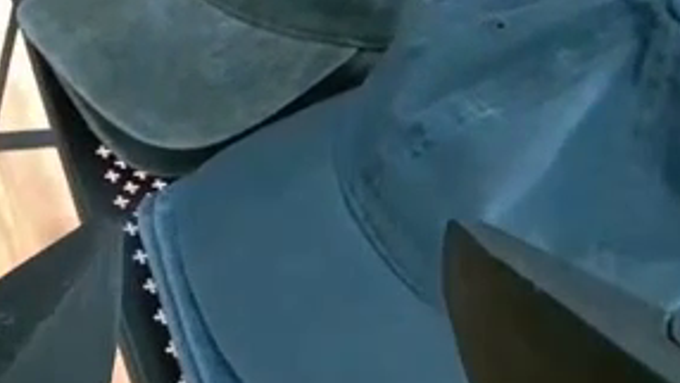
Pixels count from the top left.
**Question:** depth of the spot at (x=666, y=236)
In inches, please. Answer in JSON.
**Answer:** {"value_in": 12.2}

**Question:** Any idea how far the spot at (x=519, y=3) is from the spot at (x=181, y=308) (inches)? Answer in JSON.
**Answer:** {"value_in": 7.3}

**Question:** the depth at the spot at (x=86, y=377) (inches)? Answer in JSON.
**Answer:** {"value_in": 3.4}

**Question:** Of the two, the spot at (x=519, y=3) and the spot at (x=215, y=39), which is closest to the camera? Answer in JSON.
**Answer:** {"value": "spot at (x=519, y=3)"}

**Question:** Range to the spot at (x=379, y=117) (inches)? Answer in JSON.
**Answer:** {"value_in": 12.6}

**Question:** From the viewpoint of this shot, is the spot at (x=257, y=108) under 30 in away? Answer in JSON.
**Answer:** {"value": true}

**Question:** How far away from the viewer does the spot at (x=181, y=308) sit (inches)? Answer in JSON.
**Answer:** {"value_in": 12.3}

